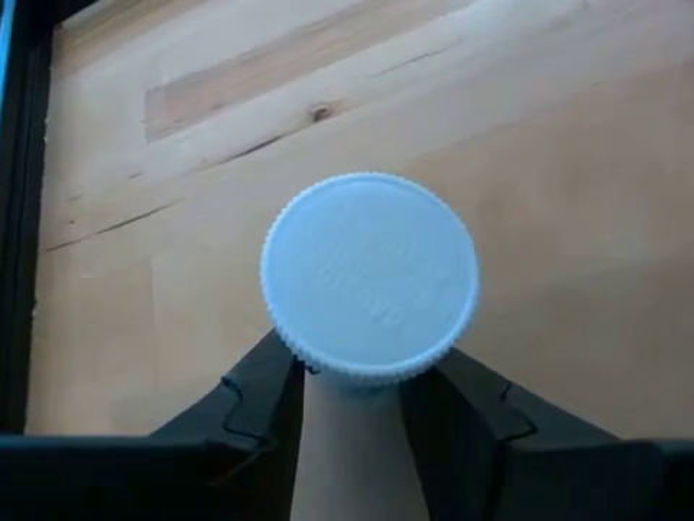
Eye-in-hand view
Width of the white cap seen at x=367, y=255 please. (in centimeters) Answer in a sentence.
Side to side, the width of the white cap seen at x=367, y=255 is about 3 centimeters.
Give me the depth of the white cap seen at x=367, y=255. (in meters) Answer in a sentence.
The camera is separated from the white cap seen at x=367, y=255 by 0.06 meters.
